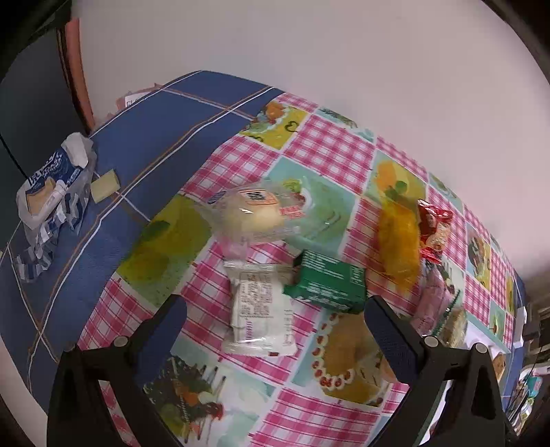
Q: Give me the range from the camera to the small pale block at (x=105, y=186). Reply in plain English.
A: Somewhere near 0.196 m.
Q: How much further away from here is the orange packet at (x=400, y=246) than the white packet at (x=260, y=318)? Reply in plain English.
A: It's 0.033 m farther away.
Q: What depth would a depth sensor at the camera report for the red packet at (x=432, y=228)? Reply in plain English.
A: About 0.215 m.
